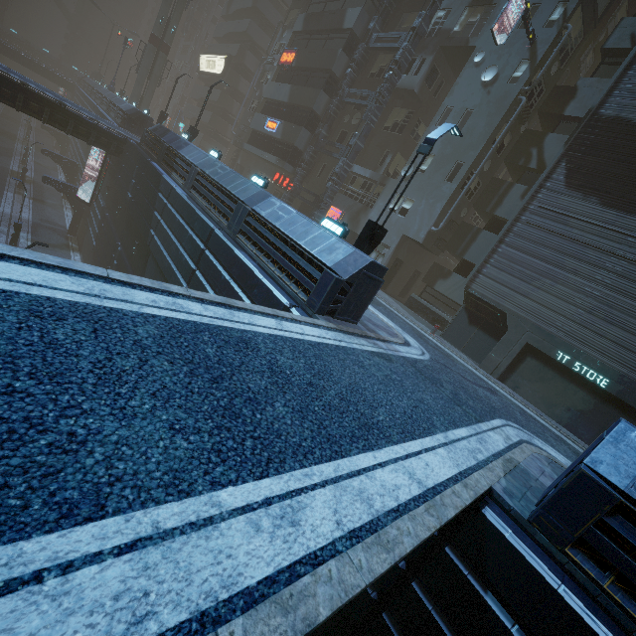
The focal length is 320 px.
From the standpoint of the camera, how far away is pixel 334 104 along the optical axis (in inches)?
990

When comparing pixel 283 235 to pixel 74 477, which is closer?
pixel 74 477

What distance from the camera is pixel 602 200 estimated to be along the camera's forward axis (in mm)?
13430

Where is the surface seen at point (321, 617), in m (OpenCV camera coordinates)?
(0.02, 2.06, 2.19)

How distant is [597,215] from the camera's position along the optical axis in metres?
13.5

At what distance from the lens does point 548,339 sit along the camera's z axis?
45.6 ft

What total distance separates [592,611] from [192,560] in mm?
5299

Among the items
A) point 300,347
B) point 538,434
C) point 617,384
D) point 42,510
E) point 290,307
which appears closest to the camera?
point 42,510

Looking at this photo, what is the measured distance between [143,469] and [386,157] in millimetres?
27897

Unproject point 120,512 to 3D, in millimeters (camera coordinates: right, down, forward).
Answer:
(-1321, 1301, 2129)

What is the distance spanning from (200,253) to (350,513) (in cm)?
1205

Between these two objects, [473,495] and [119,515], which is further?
[473,495]

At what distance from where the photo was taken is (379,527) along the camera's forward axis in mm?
3248

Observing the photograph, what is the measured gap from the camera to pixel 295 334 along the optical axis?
6.63 m

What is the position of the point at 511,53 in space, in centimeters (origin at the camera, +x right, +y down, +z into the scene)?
(1127, -1545, 1855)

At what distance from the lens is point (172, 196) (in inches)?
639

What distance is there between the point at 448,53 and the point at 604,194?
53.0 ft

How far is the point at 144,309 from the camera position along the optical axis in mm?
4438

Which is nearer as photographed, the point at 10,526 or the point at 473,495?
the point at 10,526

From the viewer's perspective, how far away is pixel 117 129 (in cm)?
2433

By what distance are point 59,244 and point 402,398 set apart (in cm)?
3577

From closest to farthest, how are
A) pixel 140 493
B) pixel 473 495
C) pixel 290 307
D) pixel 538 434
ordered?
1. pixel 140 493
2. pixel 473 495
3. pixel 290 307
4. pixel 538 434

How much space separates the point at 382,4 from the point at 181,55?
6224cm
